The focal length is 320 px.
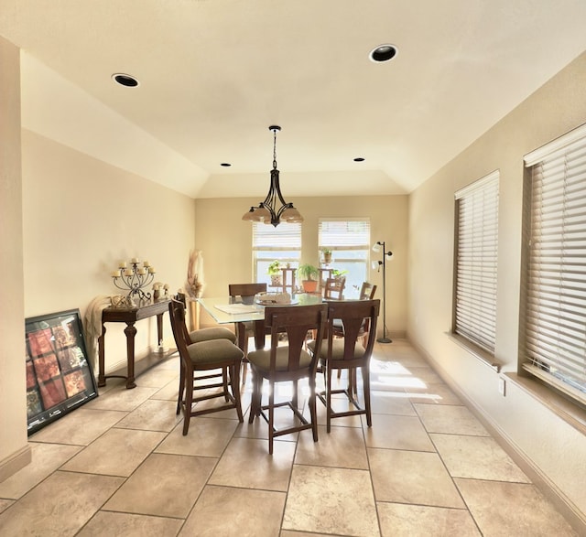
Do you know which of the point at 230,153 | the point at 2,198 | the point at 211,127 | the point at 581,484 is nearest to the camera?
the point at 581,484

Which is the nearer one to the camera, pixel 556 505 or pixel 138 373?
pixel 556 505

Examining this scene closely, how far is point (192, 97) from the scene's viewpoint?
267cm

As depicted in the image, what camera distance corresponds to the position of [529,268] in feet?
7.15

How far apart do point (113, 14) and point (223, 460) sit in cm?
272

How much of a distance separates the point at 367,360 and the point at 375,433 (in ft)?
1.79

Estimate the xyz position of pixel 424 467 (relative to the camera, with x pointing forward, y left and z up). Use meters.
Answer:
(2.12, -0.86, -1.30)

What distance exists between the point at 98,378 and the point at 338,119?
358cm

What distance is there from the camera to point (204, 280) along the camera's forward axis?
231 inches

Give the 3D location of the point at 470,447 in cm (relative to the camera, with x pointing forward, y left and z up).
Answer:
(234, -128, -129)

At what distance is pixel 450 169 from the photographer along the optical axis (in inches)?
137

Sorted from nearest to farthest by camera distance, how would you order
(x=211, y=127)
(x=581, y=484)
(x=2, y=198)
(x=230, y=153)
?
(x=581, y=484), (x=2, y=198), (x=211, y=127), (x=230, y=153)

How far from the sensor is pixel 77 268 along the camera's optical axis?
3.17 m

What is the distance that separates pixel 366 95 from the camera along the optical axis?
8.58 feet

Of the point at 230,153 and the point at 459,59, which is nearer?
the point at 459,59

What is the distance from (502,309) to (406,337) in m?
3.08

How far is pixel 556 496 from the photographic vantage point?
5.82 feet

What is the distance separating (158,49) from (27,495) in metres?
2.75

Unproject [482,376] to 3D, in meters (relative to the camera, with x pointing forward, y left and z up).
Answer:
(2.68, -1.56, -0.89)

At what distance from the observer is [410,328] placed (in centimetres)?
517

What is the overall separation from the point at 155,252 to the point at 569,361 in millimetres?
4468

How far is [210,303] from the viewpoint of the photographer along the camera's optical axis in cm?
345

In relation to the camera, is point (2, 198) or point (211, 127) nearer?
point (2, 198)
